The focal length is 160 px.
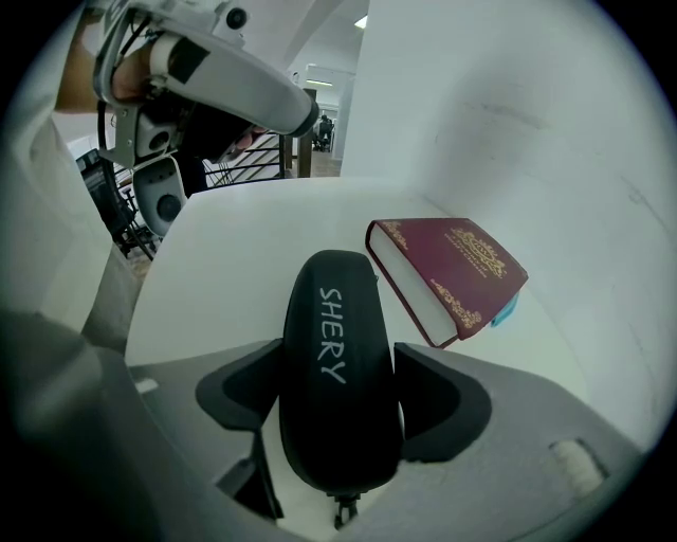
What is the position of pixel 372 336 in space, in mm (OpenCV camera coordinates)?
(22, 44, 98)

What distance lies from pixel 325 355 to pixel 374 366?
0.106ft

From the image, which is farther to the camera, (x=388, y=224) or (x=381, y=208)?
(x=381, y=208)

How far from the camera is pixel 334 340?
9.2 centimetres

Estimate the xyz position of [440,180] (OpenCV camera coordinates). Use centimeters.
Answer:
(26.3, -22.9, 34.5)

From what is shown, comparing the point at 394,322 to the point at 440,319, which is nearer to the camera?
the point at 440,319

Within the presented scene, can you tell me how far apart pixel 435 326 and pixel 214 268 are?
9.63 inches

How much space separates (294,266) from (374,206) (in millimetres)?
220

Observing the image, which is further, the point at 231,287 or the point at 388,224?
the point at 388,224

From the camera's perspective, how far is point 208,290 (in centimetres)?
14.3

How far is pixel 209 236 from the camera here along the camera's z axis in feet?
0.651

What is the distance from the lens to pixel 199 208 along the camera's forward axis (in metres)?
0.249

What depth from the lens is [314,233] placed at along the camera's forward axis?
22.7cm

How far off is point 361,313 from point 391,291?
0.082 meters

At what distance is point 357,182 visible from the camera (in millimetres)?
402

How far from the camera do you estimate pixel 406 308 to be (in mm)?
158

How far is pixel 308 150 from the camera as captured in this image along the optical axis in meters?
1.548

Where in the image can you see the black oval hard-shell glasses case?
[332,317]

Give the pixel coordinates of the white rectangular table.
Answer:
(233,254)
